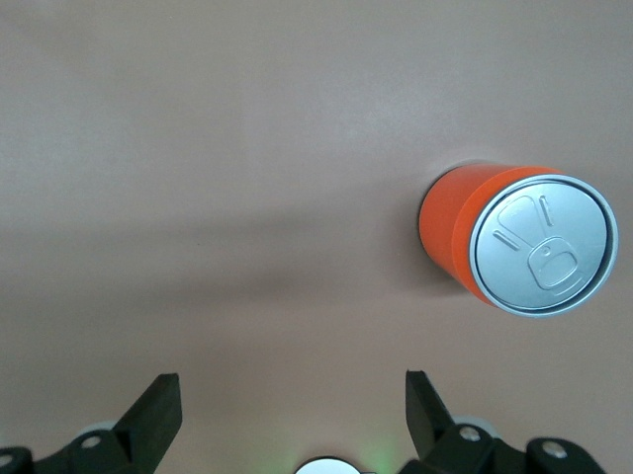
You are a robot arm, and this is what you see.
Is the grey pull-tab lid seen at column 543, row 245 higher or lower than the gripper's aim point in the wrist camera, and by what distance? 2.2cm up
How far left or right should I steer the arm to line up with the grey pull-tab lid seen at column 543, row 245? 26.4cm right
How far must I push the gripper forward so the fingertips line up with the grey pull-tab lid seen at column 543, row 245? 26.2cm
